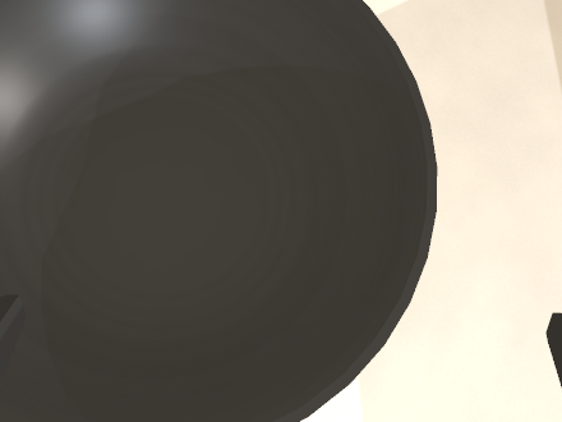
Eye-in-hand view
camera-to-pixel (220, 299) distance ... 215 mm
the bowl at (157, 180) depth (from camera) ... 222 mm
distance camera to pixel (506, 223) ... 242 mm
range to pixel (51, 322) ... 199 mm
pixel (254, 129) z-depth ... 231 mm
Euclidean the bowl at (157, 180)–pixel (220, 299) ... 44 mm
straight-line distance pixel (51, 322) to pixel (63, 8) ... 96 mm
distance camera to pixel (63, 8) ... 209 mm
